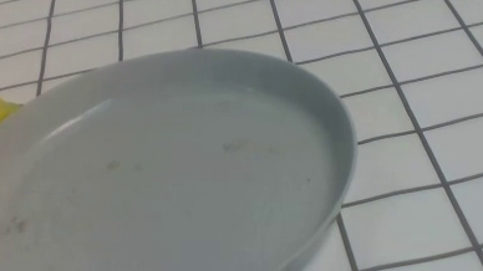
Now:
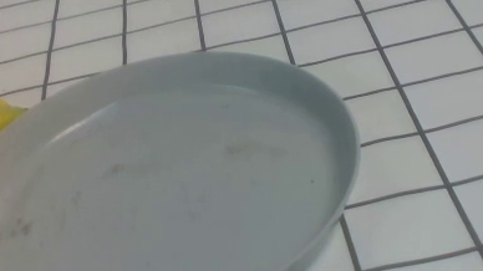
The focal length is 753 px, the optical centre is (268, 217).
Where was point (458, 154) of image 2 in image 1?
[456, 153]
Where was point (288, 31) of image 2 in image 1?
[285, 29]
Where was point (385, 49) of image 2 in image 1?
[382, 47]
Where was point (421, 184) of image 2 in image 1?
[418, 183]
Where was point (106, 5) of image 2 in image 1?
[102, 2]
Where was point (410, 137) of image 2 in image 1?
[407, 135]
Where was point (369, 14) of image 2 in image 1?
[366, 12]
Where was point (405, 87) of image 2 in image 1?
[402, 85]
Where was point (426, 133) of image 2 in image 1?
[423, 131]
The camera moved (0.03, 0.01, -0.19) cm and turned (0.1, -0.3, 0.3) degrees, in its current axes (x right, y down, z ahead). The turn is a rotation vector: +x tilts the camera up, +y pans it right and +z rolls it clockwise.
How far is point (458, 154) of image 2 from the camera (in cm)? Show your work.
In image 1: (456, 153)
Lens distortion: small
Without the rotation = (456, 153) rotated by (-0.1, 0.3, -0.3) degrees = (460, 153)
Shift in x = 460 - 458 = 2 px, too small to triangulate
Depth by eye ≈ 34.6 cm
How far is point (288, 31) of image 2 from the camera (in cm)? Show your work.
In image 1: (285, 29)
Lens distortion: small
Without the rotation = (285, 29) rotated by (-0.1, 0.3, -0.3) degrees = (288, 30)
Shift in y = 30 - 31 = -1 px, too small to triangulate
Depth by eye ≈ 45.7 cm
